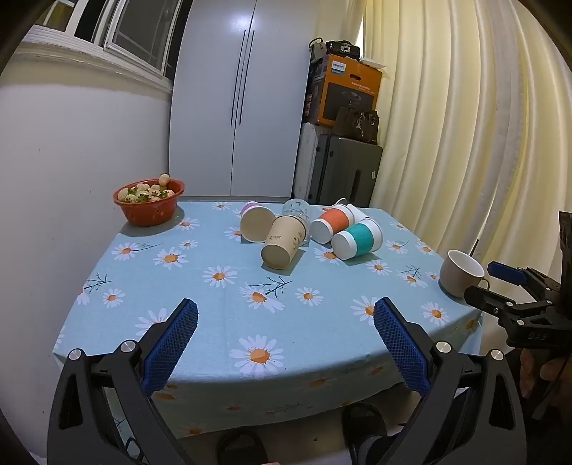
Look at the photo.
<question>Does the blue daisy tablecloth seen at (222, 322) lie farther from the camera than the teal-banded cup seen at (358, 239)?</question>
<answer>Nope</answer>
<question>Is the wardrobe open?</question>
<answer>No, it's closed.</answer>
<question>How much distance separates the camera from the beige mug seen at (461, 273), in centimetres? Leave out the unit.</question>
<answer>32.0</answer>
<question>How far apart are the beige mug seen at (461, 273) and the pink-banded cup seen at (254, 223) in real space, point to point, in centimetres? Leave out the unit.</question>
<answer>42.1</answer>
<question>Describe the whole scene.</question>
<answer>A table with a light blue, flower-patterned cloth stands in a room with a tall pale wardrobe and cream curtains. Several cups lie near its far side, with a reddish bowl at the far left and a white mug at the right. Black gripper fingers with blue parts reach in from the bottom, and another gripper device is held at the right edge.</answer>
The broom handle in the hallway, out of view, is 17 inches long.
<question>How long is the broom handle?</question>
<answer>17 inches</answer>
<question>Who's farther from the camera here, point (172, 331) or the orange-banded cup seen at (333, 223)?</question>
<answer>orange-banded cup seen at (333, 223)</answer>
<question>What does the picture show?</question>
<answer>It shows a gripper's view of a flower-patterned table with cups, a bowl and a mug on it.</answer>
